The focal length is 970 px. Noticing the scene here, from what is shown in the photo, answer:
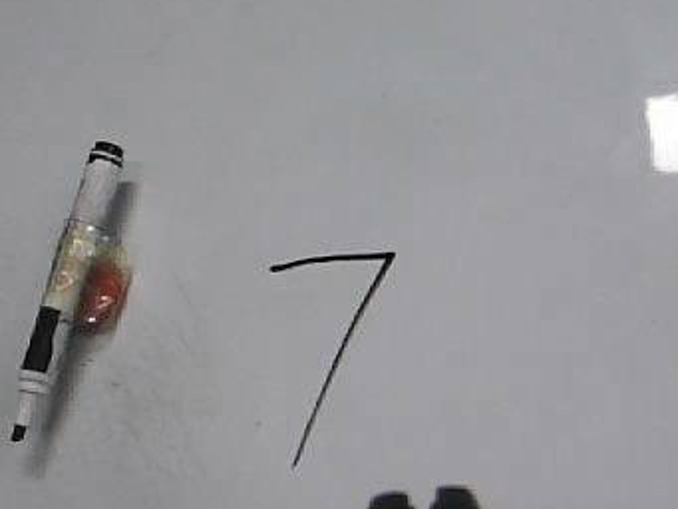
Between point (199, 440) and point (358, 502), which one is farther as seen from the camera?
point (199, 440)

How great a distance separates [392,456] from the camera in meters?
0.364

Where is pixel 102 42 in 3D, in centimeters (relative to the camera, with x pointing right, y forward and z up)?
(-12.0, 52.0, 10.8)

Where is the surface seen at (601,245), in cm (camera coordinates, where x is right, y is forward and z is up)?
(9.8, 35.7, 0.3)

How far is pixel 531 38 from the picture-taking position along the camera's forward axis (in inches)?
15.91

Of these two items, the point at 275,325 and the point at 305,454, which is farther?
the point at 275,325

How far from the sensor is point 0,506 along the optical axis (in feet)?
1.438

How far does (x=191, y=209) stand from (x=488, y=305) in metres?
0.155

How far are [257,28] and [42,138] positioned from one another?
0.419 feet

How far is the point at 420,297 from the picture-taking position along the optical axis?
0.383m

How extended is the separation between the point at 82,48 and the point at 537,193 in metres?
0.269

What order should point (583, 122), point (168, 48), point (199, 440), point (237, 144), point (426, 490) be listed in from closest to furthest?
point (426, 490) → point (583, 122) → point (199, 440) → point (237, 144) → point (168, 48)

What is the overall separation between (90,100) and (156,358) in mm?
152

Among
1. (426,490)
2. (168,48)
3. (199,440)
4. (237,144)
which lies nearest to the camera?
(426,490)

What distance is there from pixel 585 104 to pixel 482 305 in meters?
0.090

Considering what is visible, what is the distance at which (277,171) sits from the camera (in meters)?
0.439

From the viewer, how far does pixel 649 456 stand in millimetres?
321

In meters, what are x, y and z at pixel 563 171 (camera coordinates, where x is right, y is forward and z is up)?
(0.088, 0.376, 0.032)

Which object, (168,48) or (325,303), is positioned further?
(168,48)

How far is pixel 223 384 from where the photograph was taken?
410 mm

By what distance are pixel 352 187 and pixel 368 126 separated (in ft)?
0.096

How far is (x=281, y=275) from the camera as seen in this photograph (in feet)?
1.369

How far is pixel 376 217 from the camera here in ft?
1.333
